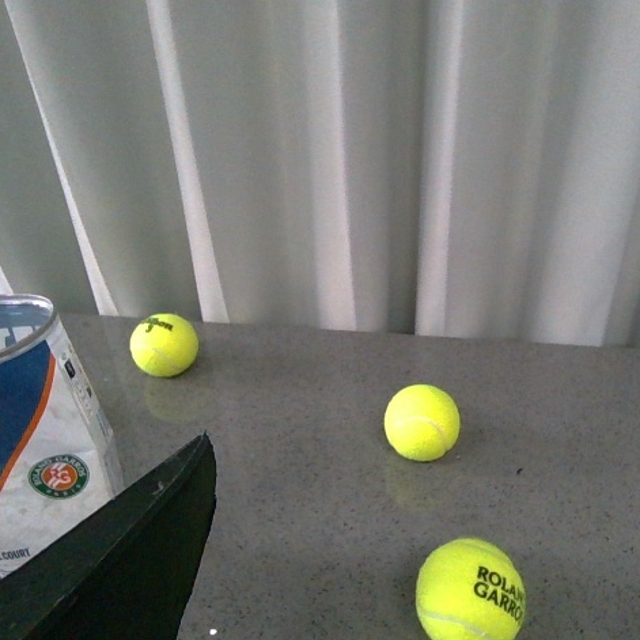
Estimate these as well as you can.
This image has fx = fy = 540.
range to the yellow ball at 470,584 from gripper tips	24 centimeters
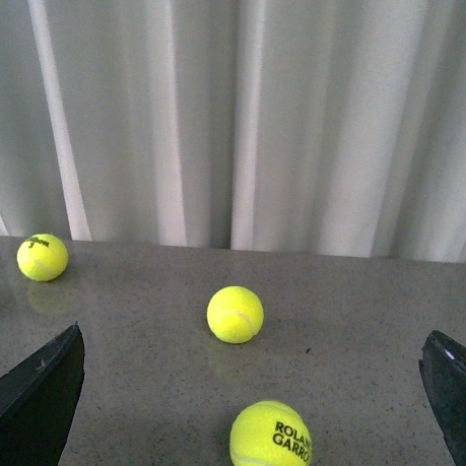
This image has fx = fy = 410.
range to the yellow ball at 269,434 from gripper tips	24 centimeters
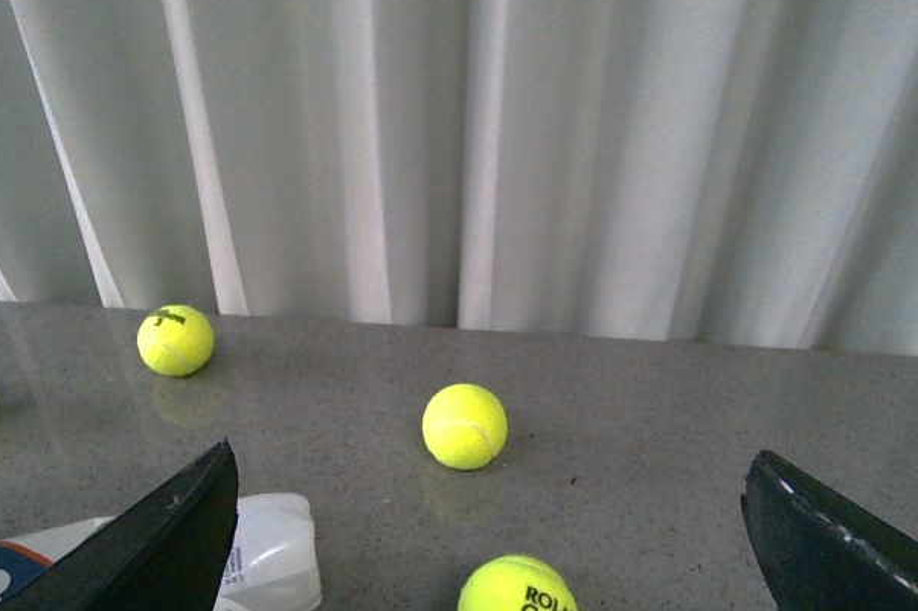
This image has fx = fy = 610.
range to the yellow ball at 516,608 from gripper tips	24 centimeters
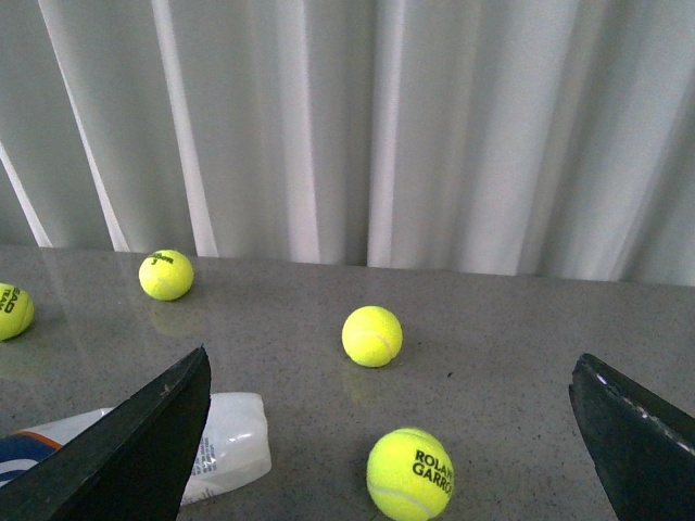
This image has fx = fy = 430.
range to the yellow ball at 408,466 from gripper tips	24 centimeters
